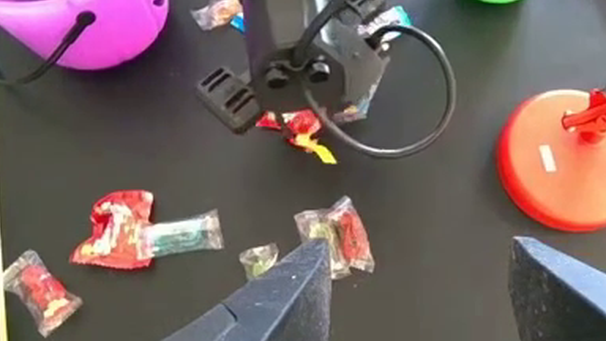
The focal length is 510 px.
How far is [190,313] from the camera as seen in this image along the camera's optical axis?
0.483 m

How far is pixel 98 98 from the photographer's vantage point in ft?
1.878

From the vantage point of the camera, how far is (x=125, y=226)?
19.77 inches

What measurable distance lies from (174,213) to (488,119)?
33.4 cm

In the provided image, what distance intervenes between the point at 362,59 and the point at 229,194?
21.4cm

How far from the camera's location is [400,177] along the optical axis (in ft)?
1.671

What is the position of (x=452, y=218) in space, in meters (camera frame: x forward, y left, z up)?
(0.489, -0.147, -0.047)

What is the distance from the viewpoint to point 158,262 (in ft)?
1.649

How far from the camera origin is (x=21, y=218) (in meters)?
0.533

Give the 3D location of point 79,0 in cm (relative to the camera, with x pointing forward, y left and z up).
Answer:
(45.9, 18.4, 14.3)

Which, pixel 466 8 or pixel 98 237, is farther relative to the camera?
pixel 466 8

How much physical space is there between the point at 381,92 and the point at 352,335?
251 millimetres

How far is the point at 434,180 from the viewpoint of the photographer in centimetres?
50.4

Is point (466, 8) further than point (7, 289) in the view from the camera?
Yes

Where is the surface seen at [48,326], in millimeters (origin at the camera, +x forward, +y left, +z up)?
(487, 222, -137)

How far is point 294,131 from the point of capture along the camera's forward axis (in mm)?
520

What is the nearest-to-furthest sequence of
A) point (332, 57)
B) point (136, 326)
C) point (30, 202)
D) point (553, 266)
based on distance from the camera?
1. point (553, 266)
2. point (332, 57)
3. point (136, 326)
4. point (30, 202)

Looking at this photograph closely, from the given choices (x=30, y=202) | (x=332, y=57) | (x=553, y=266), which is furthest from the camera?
(x=30, y=202)

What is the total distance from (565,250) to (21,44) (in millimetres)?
613

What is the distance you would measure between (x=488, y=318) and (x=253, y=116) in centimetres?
27.8

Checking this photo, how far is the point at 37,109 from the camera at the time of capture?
0.575 m

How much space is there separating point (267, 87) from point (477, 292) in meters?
0.286
